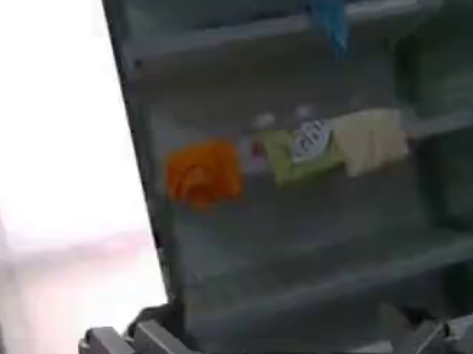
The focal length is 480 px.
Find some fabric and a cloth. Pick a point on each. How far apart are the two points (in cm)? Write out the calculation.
Fabric: at (301, 149), depth ≈ 122.1 cm
Cloth: at (369, 133), depth ≈ 125.6 cm
Gap across the image ≈ 18.8 cm
Depth gap = 125.6 - 122.1 = 3.5 cm
Total distance = √(gap across the image² + depth gap²) = √(18.8² + 3.5²) = 19.1 cm
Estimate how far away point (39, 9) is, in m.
1.650
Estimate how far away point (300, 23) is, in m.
1.257
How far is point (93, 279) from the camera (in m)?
1.705
